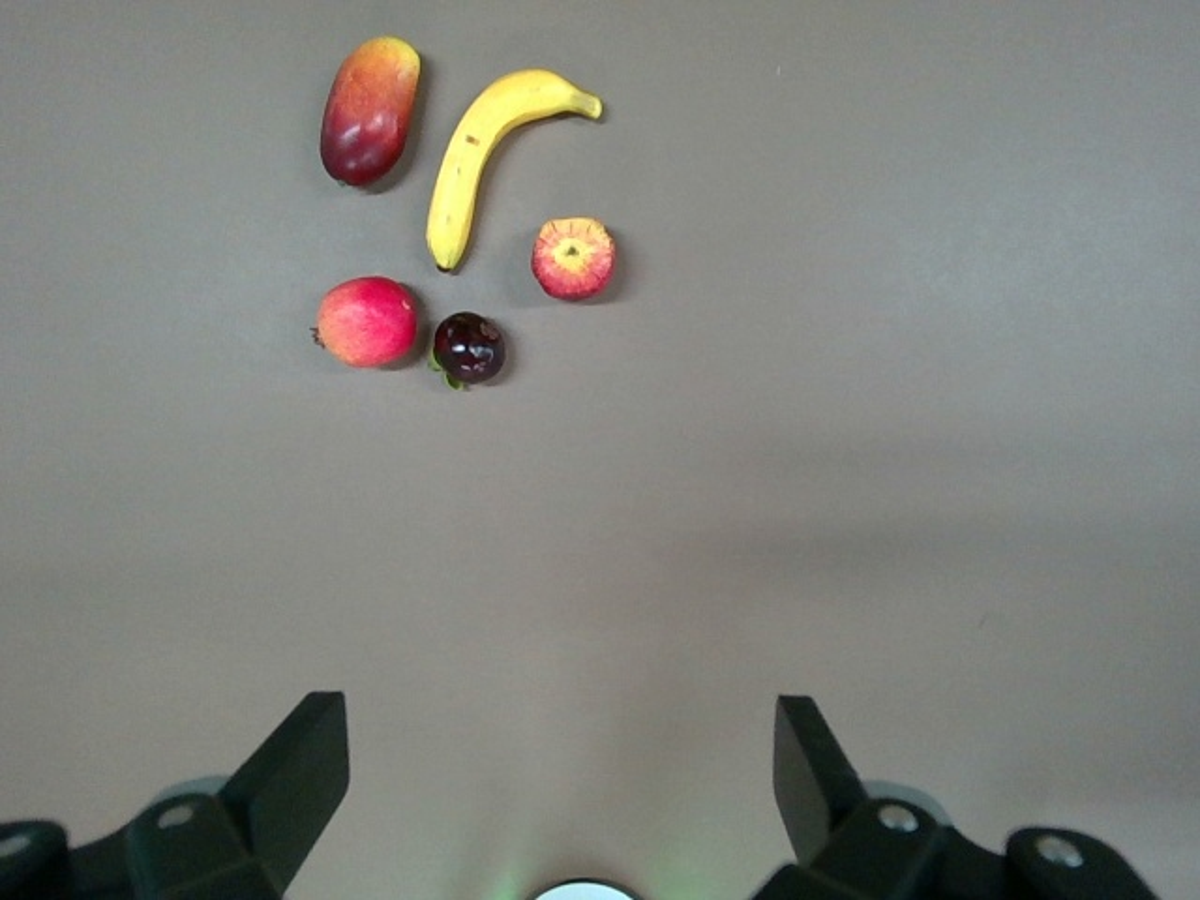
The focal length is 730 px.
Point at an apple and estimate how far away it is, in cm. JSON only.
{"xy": [572, 248], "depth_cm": 57.5}
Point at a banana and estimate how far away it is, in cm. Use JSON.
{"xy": [527, 94], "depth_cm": 58.7}
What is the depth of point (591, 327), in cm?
64.5
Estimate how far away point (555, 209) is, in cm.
63.1
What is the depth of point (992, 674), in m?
0.685
